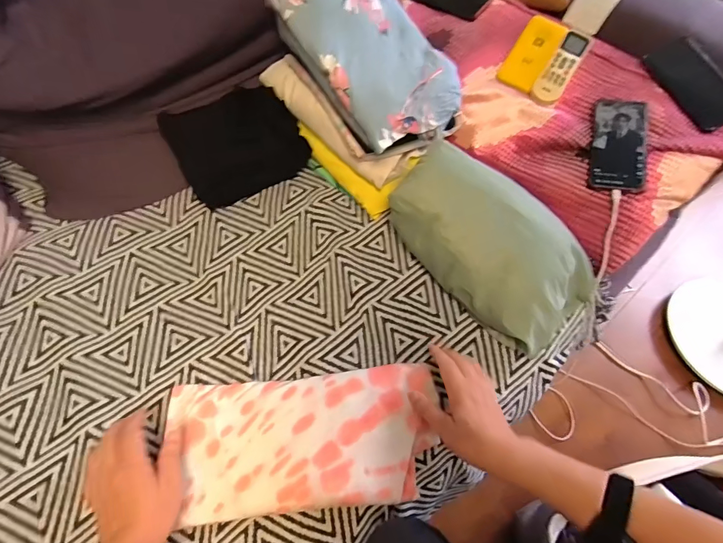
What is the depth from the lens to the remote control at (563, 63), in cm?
67.7
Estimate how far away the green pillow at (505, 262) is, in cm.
58.3
